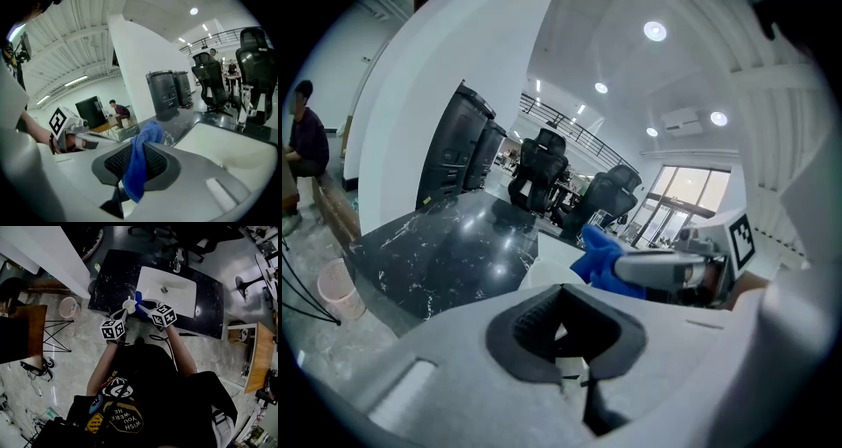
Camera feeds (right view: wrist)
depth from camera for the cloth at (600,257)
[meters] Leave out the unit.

0.157

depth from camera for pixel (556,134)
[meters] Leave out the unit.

1.037

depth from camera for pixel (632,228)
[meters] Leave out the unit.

5.692

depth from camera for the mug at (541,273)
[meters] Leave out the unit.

0.148

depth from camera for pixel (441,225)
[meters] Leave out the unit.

0.200

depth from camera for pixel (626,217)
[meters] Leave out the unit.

6.092

